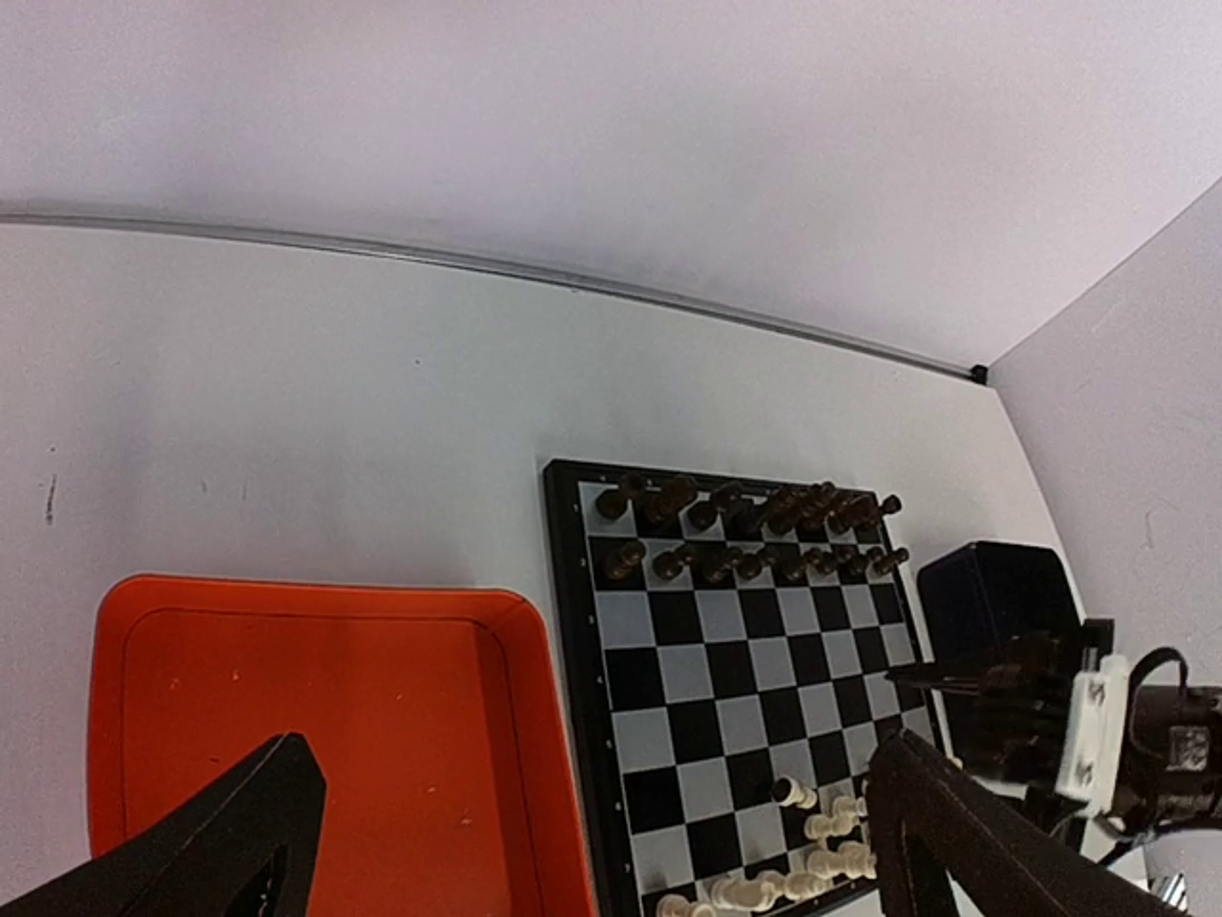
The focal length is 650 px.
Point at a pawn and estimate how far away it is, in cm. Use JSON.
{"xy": [621, 558], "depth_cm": 33.8}
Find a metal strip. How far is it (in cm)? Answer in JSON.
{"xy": [65, 220], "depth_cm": 31.3}
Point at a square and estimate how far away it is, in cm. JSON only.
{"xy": [770, 654], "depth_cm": 36.4}
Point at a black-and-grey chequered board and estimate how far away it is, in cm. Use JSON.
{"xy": [711, 688], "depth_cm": 33.6}
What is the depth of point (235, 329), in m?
0.331
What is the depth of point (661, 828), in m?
0.284
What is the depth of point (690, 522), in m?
0.388
